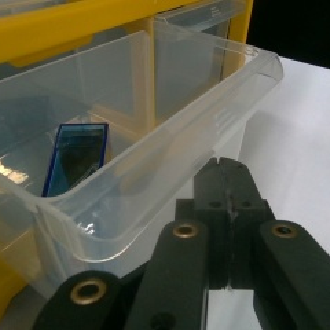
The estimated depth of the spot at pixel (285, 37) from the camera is 517 mm.
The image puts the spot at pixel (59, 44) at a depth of 123 mm.
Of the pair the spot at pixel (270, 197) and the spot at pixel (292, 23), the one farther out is the spot at pixel (292, 23).
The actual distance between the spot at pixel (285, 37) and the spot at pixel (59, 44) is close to 504 mm.
